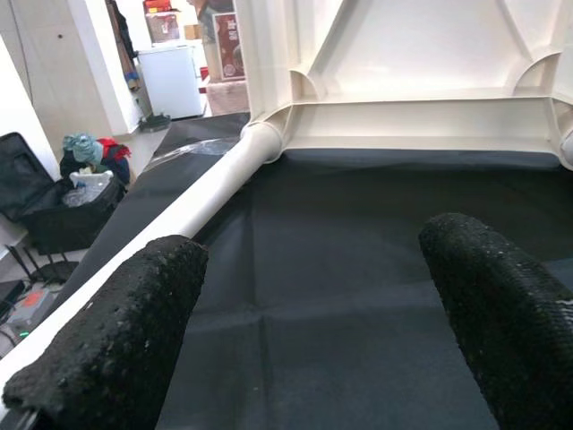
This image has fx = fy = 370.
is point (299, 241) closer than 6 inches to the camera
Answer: No.
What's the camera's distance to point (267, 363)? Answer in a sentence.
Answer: It's roughly 7.4 inches from the lens.
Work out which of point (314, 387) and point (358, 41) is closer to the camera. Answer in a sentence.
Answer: That's point (314, 387).
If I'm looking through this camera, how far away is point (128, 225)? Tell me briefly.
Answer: Somewhere near 13.0 inches.
